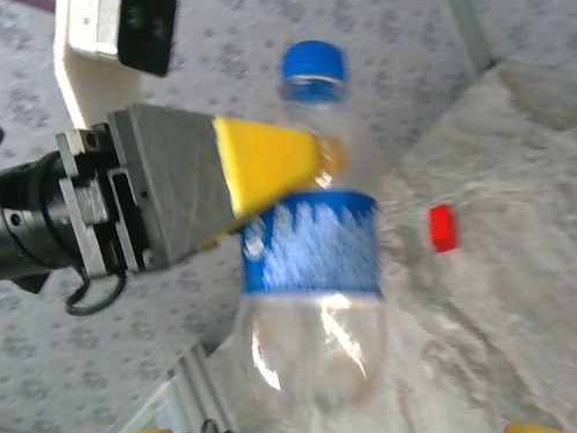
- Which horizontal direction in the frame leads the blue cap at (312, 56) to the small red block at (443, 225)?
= right
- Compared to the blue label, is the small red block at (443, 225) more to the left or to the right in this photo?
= right
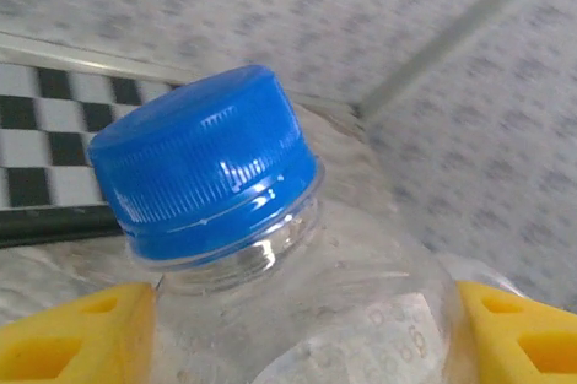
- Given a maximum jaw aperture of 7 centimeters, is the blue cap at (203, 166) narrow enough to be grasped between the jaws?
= yes
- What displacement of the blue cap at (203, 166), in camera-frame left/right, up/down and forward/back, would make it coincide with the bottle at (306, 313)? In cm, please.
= 1.6 right, 2.2 down, 0.1 back
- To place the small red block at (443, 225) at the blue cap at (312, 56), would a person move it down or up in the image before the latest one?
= up
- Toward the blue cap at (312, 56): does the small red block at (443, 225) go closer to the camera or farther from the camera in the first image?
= closer
